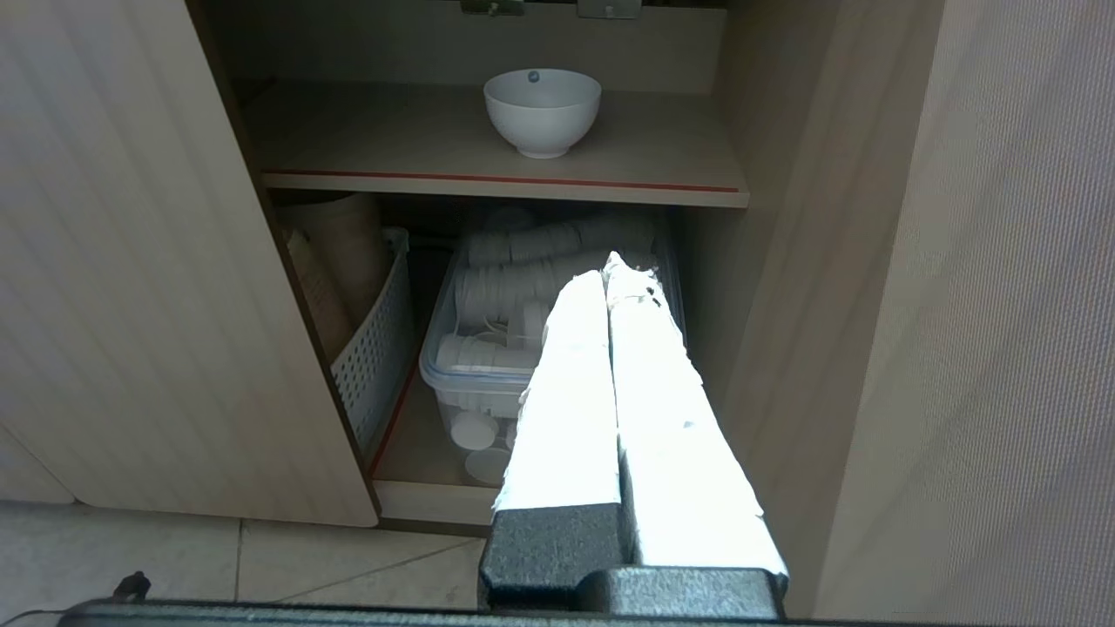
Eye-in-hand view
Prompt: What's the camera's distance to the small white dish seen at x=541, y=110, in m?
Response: 0.52 meters

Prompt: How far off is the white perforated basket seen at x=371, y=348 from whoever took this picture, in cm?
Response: 76 centimeters

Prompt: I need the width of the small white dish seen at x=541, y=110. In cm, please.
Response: 11 centimeters

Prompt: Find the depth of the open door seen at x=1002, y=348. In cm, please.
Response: 21 centimeters

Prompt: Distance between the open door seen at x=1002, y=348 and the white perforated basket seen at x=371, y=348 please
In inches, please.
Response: 27 inches

